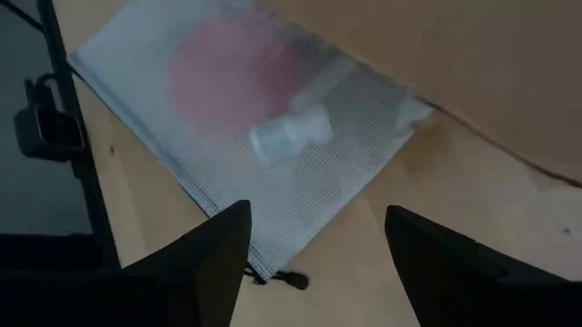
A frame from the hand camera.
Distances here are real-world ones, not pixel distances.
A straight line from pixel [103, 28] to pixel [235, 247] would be 37.4 centimeters long.
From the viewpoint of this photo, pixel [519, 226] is 23.1 centimeters away.
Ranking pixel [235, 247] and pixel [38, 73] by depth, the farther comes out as pixel [38, 73].
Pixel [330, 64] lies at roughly 27.6 centimeters from the camera.
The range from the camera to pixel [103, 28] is 34.0 centimeters.
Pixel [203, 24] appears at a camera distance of 31.2 centimeters.
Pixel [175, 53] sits 31.5 centimeters from the camera.
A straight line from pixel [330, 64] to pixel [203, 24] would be 14.7 centimeters long.
